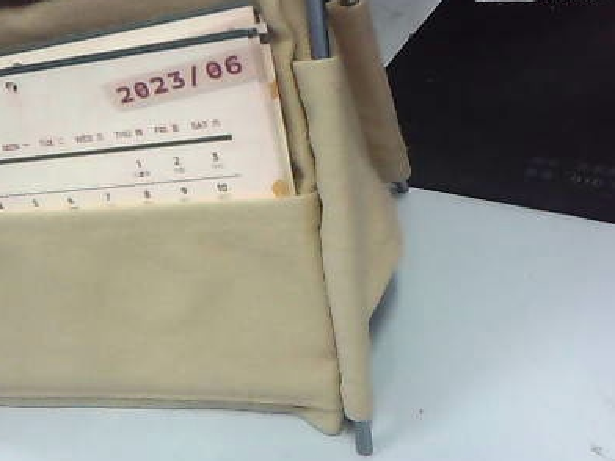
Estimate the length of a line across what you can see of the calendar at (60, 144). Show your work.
Actual span ~ 5.2 cm
Opposite edges: (43, 46), (72, 210)
Span in the image = sqrt((72 - 43)**2 + (210 - 46)**2) = 167 px
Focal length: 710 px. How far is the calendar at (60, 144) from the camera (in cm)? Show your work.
Depth = focal length * actual span / span in the image = 710 * 5.2 / 167 = 22.1 cm
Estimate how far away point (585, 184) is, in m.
0.278
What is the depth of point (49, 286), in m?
0.246
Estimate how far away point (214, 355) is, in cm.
23.5
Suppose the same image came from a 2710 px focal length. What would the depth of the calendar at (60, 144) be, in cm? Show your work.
Depth = focal length * actual span / span in the image = 2710 * 5.2 / 167 = 84.4 cm
